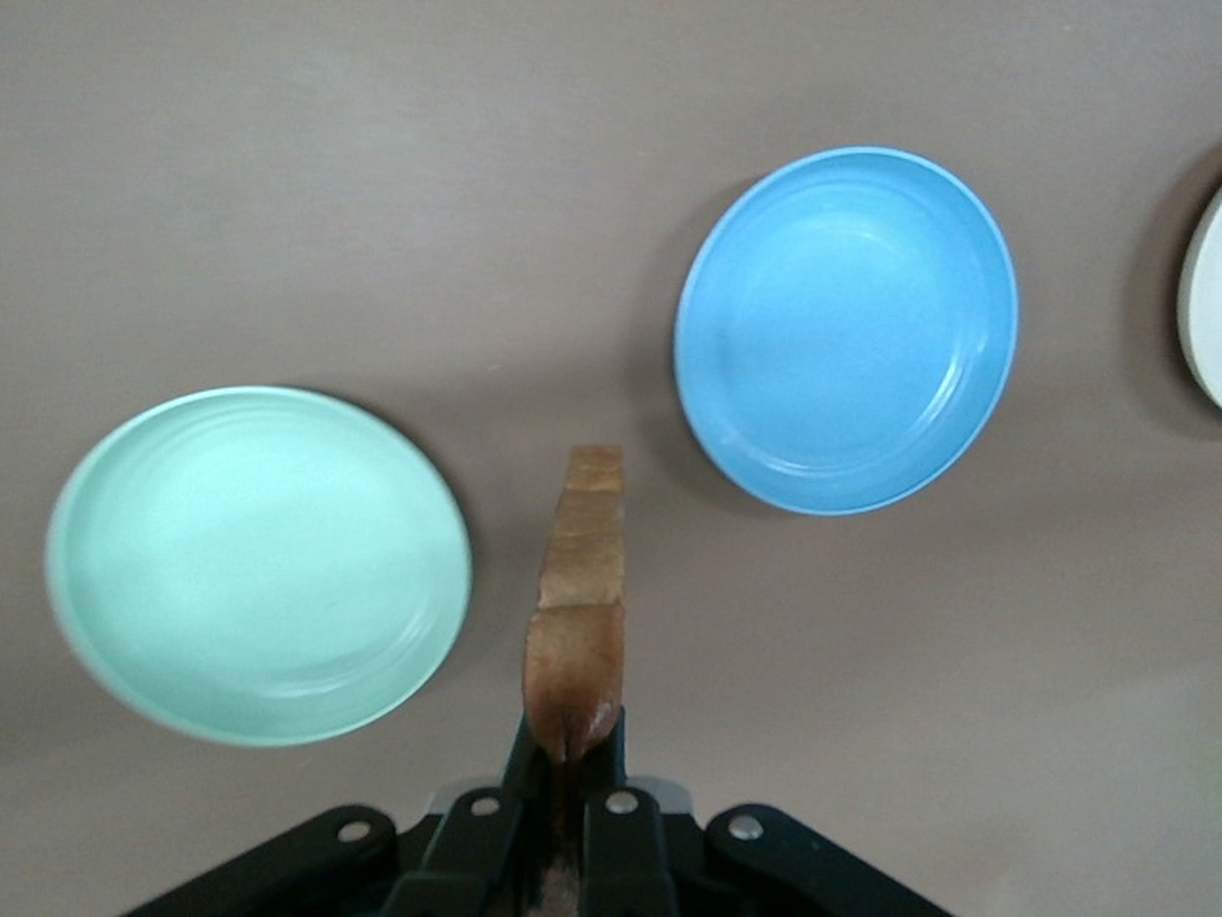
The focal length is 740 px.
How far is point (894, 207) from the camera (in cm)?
39.8
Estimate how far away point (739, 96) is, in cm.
37.9
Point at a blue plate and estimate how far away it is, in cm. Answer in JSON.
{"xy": [846, 329], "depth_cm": 41.3}
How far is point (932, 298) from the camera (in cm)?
41.8
